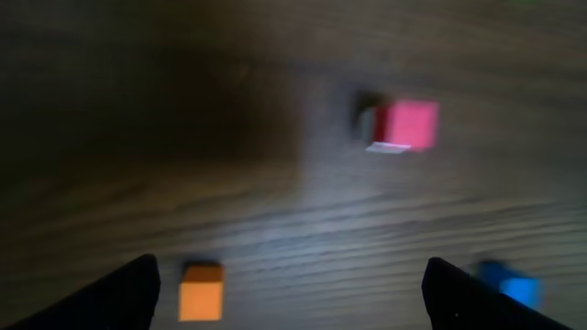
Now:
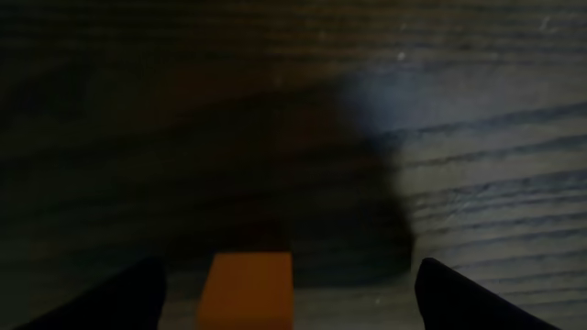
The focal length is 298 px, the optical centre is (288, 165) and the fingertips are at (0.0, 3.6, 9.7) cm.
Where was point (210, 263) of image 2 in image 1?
[187, 267]
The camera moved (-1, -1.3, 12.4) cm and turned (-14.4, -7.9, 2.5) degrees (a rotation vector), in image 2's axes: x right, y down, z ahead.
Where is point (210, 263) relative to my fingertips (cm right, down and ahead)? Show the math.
In image 1: (187, 267)
Lens distortion: small
Corrected for the turn = (187, 267) rotated by (14.4, 7.9, -2.5) degrees = (238, 189)
Parallax in y = 189 − 263 = -74 px
Pixels from centre = 189 − 165 = 24 px
Depth = (focal length × move down − pixels from centre × move ahead) / parallax = (298 × (-1.3) − 24 × 12.4) / (-74) = (-387.4 − 297.6) / (-74) = -685 / (-74) = 9.3 cm
Right of the camera = (x − centre x) × depth / focal length = (210 − 288) × 9.3 / 298 = -2.4 cm
Down from the camera = (y − centre y) × depth / focal length = (263 − 165) × 9.3 / 298 = 3.1 cm
Offset = (right, down, depth) − fingertips = (-2.4, 3.1, 9.3) − (0.0, 3.6, 9.7) = (-2.4, -0.5, -0.4) cm
Between the fingers? maybe
